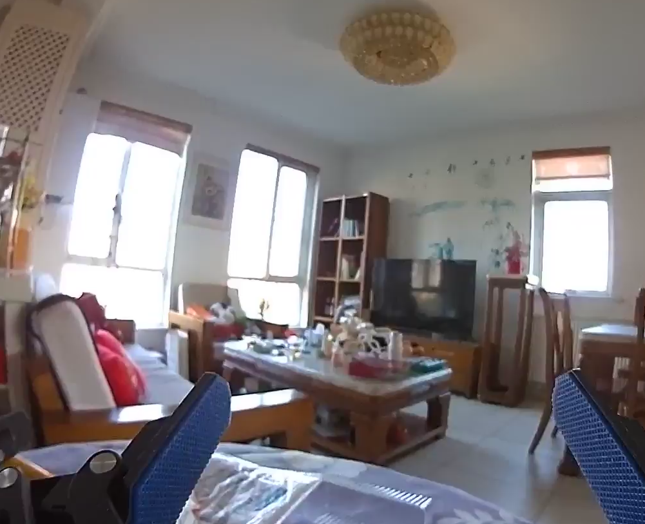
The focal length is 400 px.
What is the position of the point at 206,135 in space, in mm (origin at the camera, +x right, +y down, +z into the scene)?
(-1176, -1233, 3714)

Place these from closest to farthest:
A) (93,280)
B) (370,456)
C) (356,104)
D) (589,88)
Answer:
(370,456)
(589,88)
(93,280)
(356,104)

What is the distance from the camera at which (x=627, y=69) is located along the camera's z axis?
201.2cm

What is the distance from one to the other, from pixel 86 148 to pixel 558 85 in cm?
370.4

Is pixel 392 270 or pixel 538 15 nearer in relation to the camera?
pixel 538 15

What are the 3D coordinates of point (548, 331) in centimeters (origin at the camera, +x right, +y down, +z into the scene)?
(120.4, 37.6, 187.9)

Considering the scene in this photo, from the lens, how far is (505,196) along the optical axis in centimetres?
349.3

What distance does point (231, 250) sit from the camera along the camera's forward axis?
3975 mm

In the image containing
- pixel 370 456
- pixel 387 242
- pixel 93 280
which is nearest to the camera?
pixel 370 456

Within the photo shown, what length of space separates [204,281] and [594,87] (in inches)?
151.37

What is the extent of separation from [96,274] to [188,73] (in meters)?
1.87

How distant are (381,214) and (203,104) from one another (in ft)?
7.42

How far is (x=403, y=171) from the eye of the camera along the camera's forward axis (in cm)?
439.8

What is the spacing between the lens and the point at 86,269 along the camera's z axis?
295.7 centimetres

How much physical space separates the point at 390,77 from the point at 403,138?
6.338 ft

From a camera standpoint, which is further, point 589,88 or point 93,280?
point 93,280

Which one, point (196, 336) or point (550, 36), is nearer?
point (550, 36)

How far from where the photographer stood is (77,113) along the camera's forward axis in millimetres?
2481

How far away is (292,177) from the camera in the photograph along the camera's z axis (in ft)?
14.86

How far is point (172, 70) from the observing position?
305.4 centimetres

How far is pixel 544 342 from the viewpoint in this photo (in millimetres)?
2926

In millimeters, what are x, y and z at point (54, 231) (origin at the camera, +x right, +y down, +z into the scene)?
(-2214, -254, 2728)

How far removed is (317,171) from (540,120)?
2604 mm
